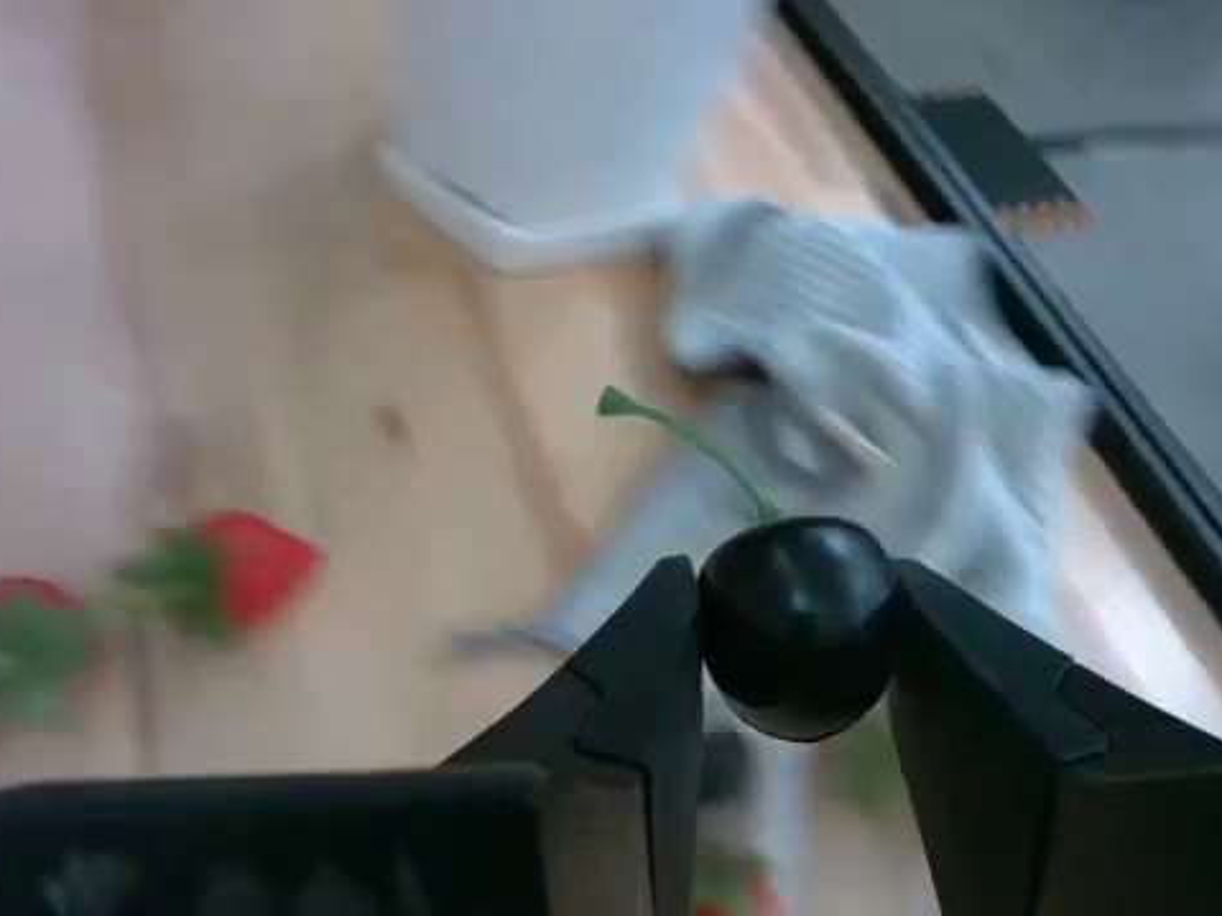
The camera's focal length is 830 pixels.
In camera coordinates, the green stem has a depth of 31 cm.
